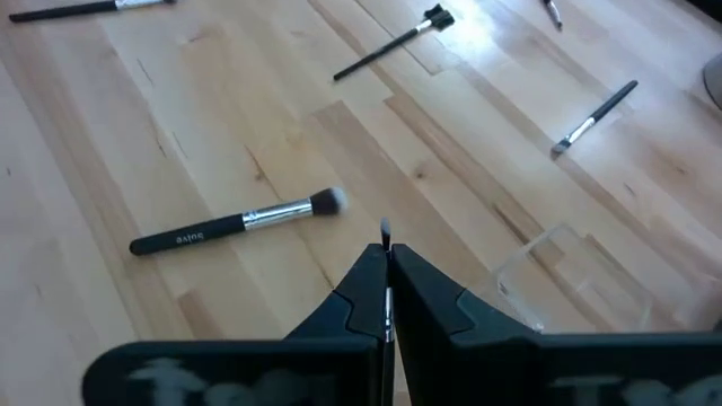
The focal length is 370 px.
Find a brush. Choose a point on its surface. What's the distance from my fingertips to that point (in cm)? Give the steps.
Where the fingertips would meet: at (395, 263), depth: about 10.9 cm
Brush: at (327, 203), depth: about 25.2 cm
Forward = object depth - fingertip depth = 25.2 - 10.9 = 14.3 cm
Right of the fingertips: about -3.2 cm
Down from the fingertips: about -1.7 cm
Distance = sqrt(forward^2 + right^2 + down^2) = sqrt(14.3^2 + (-3.2)^2 + (-1.7)^2) = 14.8 cm
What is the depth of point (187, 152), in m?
0.271
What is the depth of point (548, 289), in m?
0.253
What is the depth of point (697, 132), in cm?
34.4
